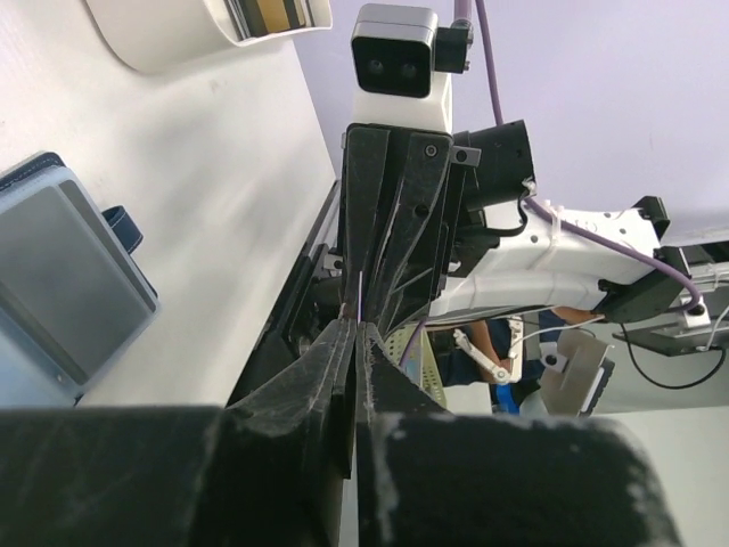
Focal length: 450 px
**how far away is the point at 447,237 from the camera in this shot
A) 277 mm
B) 534 mm**
A

**Give me the depth of the point at 467,515.
A) 45 mm
B) 29 mm**
B

**depth of the point at 426,288
A) 68 mm
B) 274 mm
C) 137 mm
D) 34 mm**
B

**In this image, which is closer: the point at 575,415 or the point at 514,261?
A) the point at 514,261
B) the point at 575,415**
A

**Which is nearer in depth, the point at 218,116 or the point at 493,123?
A) the point at 493,123
B) the point at 218,116**
B

**If you stretched a string from the point at 467,515 straight to the point at 447,237, how long would it be?
A) 848 mm
B) 254 mm
C) 568 mm
D) 380 mm**
B

**Distance of the point at 493,123 relative to the point at 575,415?
A) 524 mm
B) 938 mm
C) 293 mm
D) 164 mm**
A

